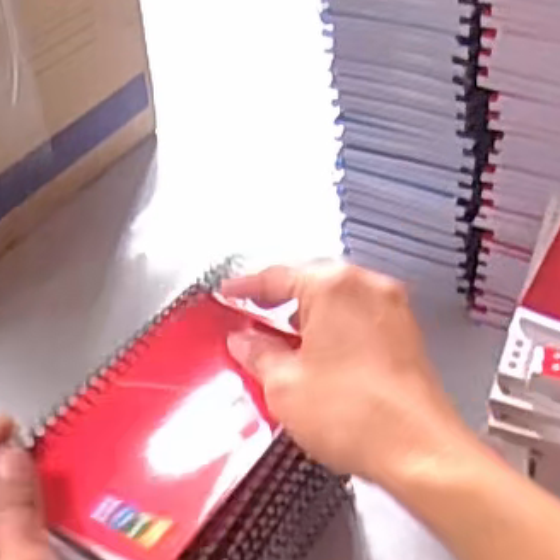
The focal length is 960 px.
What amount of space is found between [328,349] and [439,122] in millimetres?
209

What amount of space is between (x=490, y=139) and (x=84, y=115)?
0.300 metres

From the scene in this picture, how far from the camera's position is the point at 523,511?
0.993 ft

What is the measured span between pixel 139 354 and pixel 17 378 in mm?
189

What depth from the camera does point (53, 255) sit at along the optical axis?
0.647 m

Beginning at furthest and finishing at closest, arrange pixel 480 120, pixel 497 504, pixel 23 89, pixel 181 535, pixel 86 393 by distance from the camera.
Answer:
pixel 23 89, pixel 480 120, pixel 86 393, pixel 181 535, pixel 497 504

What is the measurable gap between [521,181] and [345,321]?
182 millimetres

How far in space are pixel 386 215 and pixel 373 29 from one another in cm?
12.4

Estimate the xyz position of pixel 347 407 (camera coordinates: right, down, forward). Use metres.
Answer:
(0.024, 0.045, 0.345)

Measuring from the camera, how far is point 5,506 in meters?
0.354

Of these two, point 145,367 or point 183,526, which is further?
point 145,367

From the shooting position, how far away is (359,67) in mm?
529

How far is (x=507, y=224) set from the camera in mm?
520

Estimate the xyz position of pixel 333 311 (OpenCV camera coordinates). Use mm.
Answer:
(20, 12, 364)

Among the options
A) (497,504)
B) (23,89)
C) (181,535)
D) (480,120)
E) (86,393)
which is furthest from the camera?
(23,89)

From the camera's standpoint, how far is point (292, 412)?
365 millimetres

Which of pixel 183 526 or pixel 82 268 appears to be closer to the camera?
pixel 183 526

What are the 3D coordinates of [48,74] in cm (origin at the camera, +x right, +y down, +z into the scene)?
(-15.0, -13.3, 62.6)

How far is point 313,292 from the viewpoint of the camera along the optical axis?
36.8 cm

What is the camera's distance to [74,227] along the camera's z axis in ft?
2.193

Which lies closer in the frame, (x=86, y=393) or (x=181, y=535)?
(x=181, y=535)

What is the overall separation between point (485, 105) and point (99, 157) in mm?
311

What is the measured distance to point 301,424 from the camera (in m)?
0.359
